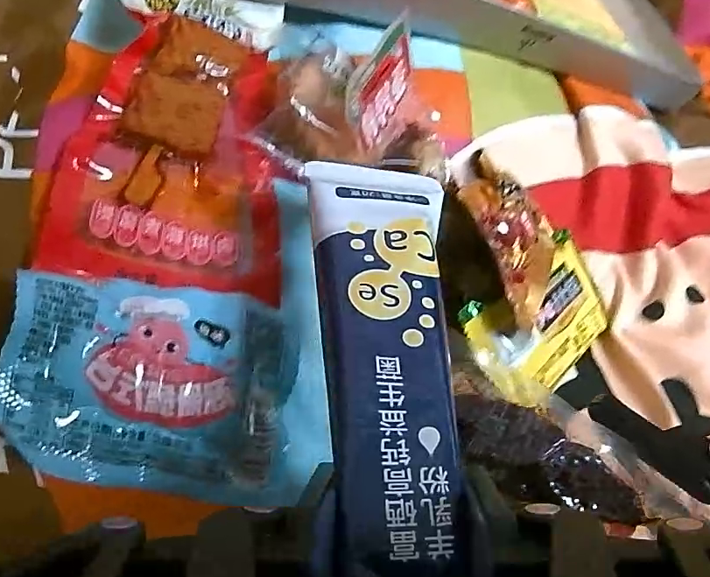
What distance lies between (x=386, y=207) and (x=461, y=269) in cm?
10.1

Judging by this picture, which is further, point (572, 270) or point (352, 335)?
point (572, 270)

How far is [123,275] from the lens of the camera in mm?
189

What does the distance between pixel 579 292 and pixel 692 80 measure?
0.215 m

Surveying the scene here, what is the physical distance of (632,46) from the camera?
0.467 m

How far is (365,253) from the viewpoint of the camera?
0.166 m

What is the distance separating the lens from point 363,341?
15.3 cm

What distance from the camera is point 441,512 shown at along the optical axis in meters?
0.133

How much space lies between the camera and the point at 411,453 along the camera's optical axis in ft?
0.457

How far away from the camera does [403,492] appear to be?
0.135m

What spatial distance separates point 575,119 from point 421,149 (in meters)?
0.159

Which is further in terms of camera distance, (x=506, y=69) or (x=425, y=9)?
(x=506, y=69)

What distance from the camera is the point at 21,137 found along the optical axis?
198mm

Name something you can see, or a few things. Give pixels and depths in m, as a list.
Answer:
- yellow packet (535,283): 0.286 m
- navy stick sachet (386,335): 0.154 m
- cartoon blanket (701,265): 0.373 m

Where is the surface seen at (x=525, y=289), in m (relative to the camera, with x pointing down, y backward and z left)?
(0.000, -0.278, -0.074)

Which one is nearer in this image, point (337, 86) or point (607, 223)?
point (337, 86)

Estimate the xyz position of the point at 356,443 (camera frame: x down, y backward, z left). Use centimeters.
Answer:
(3.4, -14.0, 0.0)

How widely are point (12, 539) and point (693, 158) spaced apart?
1.525 feet
